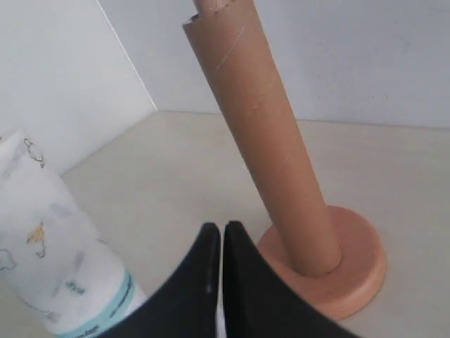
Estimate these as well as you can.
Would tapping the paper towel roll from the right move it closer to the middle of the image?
no
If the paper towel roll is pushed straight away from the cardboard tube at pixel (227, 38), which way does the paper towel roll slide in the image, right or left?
left
